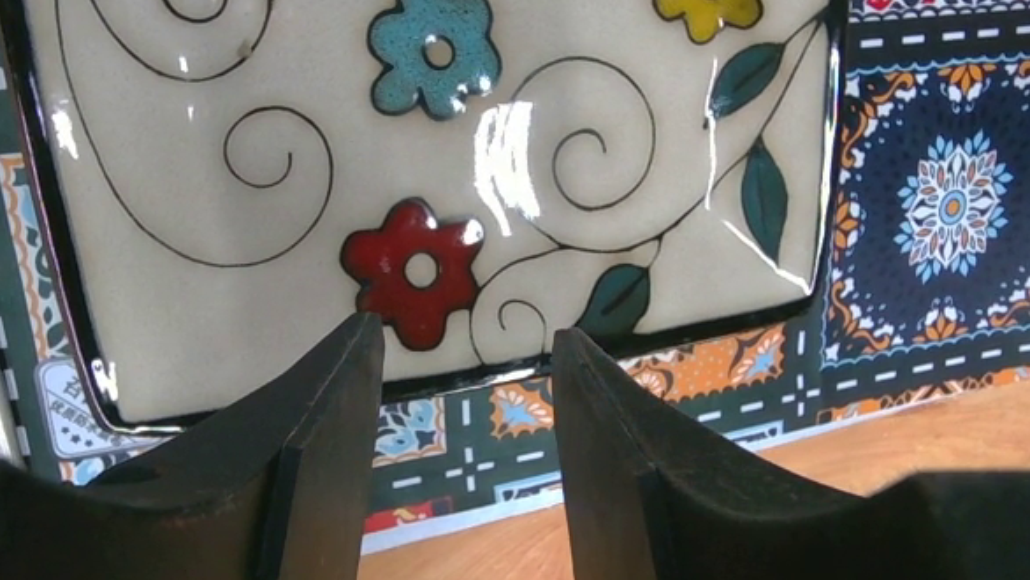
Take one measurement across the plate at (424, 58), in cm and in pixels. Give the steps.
Actual span ≈ 21.3 cm
Edges: (27, 122), (832, 122)
Span in the image = 832 - 27 = 805 px
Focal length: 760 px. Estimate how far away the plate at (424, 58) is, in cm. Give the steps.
Depth = focal length × actual span / span in the image = 760 × 21.3 / 805 = 20.1 cm
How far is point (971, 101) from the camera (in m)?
0.26
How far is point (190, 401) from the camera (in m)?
0.19
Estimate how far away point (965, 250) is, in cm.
26.8
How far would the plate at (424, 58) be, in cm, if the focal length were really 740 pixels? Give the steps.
Depth = focal length × actual span / span in the image = 740 × 21.3 / 805 = 19.6 cm
